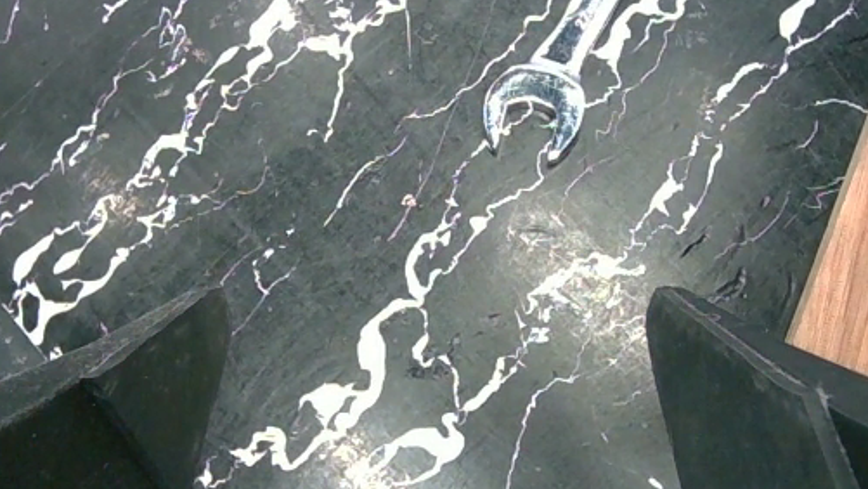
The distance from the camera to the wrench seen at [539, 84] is 326 mm.
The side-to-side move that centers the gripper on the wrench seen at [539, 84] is 44 mm to the right.
